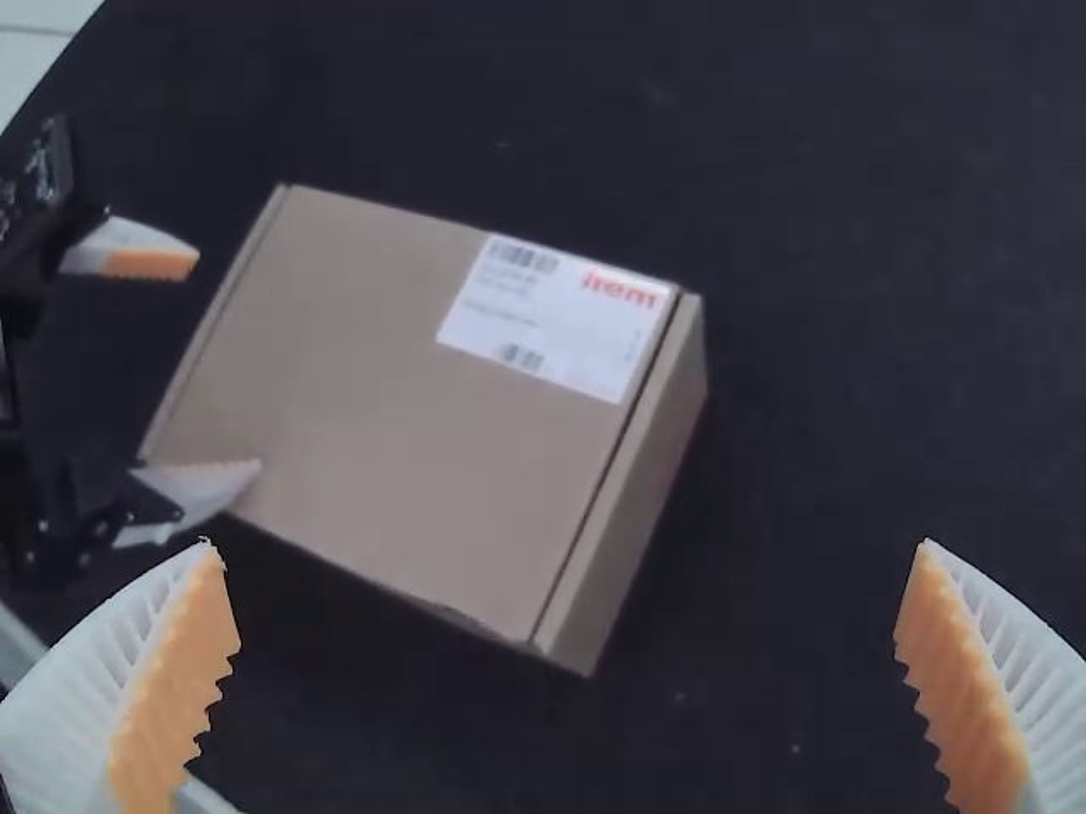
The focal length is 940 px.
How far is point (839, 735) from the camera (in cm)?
32.7
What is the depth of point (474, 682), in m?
0.362
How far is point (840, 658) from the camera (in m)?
0.338
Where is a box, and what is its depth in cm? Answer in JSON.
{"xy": [465, 406], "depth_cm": 30.1}
